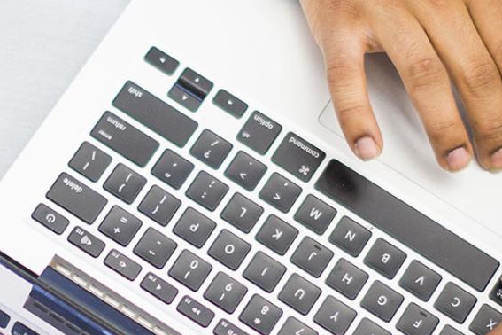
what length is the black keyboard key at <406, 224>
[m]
0.091 metres
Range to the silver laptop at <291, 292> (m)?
0.602 metres
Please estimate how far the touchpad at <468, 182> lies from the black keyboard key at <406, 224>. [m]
0.041 metres
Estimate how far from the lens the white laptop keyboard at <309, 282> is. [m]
0.605 metres
